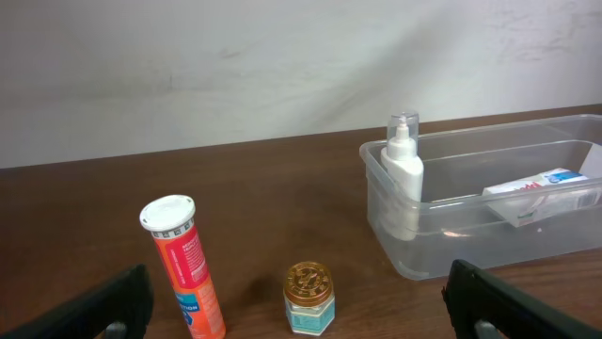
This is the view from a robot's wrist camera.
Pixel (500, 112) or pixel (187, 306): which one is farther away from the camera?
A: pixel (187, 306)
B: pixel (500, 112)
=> B
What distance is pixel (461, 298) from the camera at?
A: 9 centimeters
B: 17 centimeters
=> A
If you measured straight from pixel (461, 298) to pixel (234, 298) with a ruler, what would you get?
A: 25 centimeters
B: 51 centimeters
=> A
